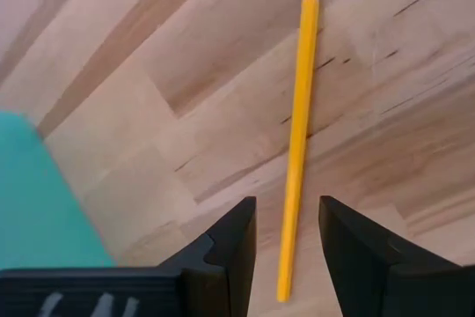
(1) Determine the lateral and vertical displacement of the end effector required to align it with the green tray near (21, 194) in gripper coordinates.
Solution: 6.3 inches to the left; 1.0 inches down
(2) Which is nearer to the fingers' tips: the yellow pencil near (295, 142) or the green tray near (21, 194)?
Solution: yellow pencil
